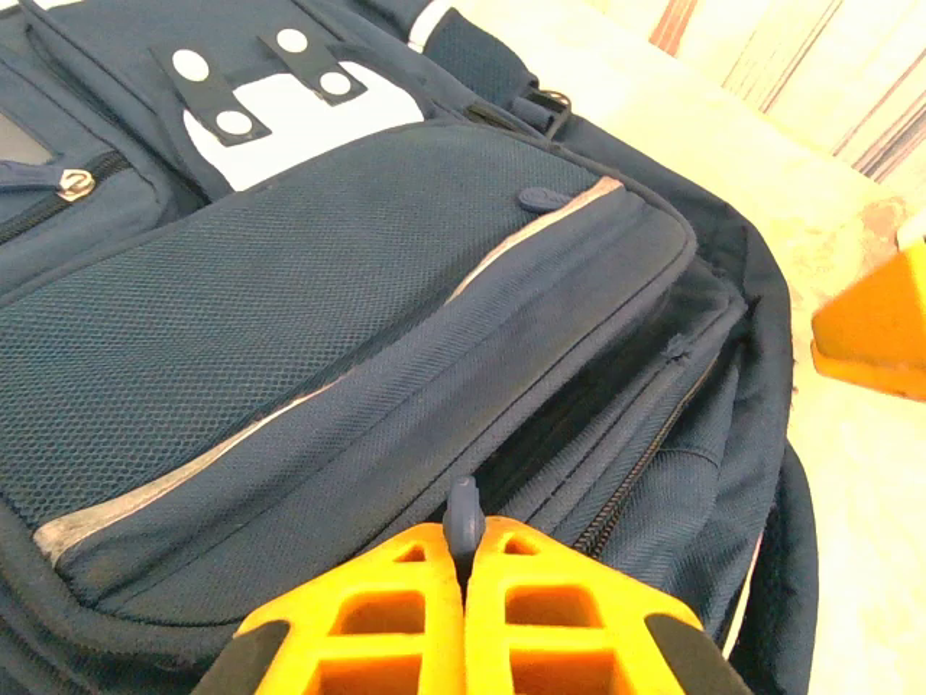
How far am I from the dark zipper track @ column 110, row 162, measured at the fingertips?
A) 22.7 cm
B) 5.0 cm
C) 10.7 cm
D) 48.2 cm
A
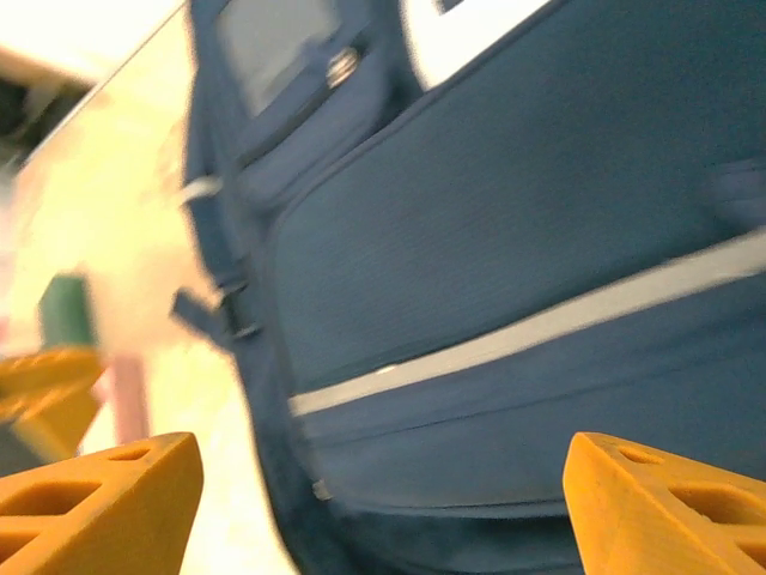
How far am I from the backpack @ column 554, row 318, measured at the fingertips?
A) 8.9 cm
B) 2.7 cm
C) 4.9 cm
A
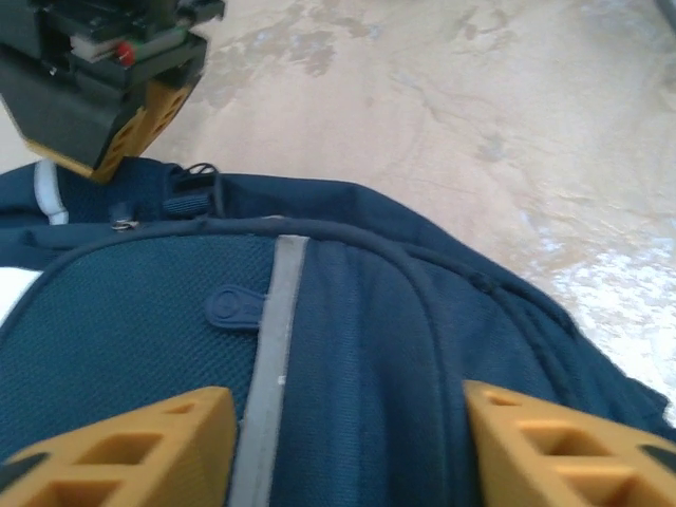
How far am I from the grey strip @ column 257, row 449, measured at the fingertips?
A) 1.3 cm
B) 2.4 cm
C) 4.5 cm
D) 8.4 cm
B
